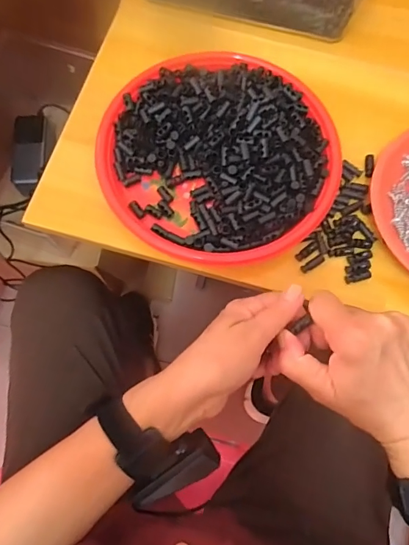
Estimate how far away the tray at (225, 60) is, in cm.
41.6
